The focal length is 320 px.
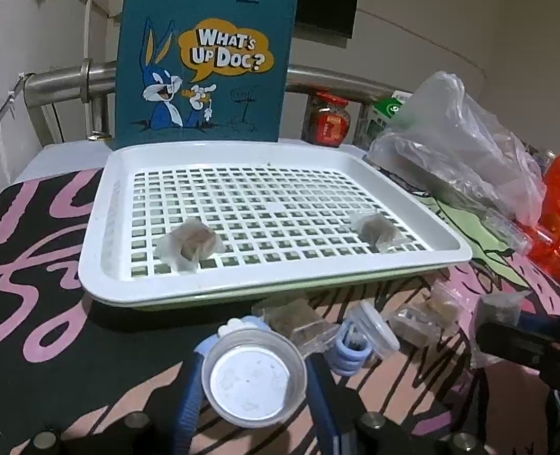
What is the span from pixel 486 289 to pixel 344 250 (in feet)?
0.542

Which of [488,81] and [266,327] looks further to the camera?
[488,81]

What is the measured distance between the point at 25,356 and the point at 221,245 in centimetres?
15.7

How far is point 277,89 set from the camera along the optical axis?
47.1 centimetres

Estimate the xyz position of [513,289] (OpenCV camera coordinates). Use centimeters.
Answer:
(26.8, 5.7, 28.3)

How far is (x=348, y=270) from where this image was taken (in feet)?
0.622

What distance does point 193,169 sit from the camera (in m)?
0.355

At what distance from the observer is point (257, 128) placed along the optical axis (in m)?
0.492

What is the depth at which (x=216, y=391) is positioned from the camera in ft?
0.350

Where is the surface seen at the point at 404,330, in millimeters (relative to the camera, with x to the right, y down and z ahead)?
(80, 62, 181)

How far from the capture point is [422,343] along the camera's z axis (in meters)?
0.176

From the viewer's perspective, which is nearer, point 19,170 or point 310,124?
point 19,170

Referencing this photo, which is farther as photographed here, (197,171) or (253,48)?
(253,48)

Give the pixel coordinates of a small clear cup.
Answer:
(257, 382)

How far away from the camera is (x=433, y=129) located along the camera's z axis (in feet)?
1.494

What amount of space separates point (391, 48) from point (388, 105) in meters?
1.506

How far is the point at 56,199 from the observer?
277mm

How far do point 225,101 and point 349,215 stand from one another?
0.276 m
